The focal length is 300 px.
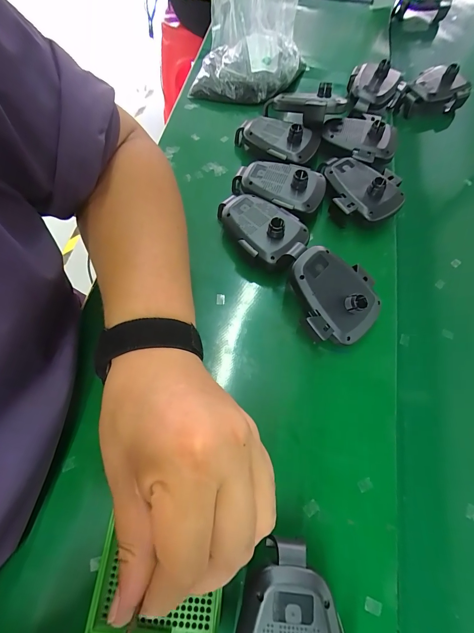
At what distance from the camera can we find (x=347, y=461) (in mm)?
277

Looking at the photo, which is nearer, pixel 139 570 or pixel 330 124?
pixel 139 570

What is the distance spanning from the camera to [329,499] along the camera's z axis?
0.26m

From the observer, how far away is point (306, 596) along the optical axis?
0.612ft

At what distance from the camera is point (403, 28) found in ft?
2.11

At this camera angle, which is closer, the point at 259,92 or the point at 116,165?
the point at 116,165

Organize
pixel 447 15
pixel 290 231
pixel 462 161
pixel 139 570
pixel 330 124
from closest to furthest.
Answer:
1. pixel 139 570
2. pixel 290 231
3. pixel 330 124
4. pixel 447 15
5. pixel 462 161

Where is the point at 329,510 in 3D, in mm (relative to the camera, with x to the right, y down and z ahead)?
(80, 167, 261)

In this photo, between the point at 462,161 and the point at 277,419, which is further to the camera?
the point at 462,161

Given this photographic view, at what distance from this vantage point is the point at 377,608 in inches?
9.26

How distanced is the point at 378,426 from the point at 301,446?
3.01 inches

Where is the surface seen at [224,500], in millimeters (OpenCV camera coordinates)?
(-6, 84, 138)

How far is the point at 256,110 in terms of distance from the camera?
47.6cm

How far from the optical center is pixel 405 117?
19.92 inches

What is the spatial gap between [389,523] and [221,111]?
565 millimetres

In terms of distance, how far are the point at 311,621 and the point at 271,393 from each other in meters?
0.16

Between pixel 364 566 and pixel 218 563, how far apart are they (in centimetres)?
18.0

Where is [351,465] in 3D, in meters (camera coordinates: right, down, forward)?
(0.104, 0.136, 0.275)

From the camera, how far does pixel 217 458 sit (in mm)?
137

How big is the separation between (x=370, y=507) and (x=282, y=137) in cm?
42.9

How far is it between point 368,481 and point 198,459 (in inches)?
8.23

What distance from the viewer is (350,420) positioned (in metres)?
0.29

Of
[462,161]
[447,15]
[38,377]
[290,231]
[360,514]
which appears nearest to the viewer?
[38,377]
